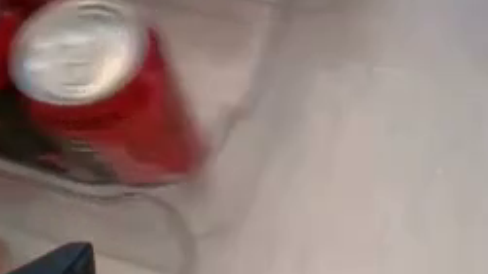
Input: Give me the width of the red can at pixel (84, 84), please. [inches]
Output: That'd be about 2.3 in.
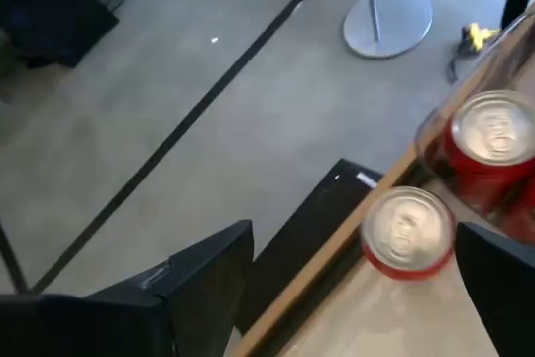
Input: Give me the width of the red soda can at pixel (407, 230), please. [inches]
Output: That'd be about 2.3 in.
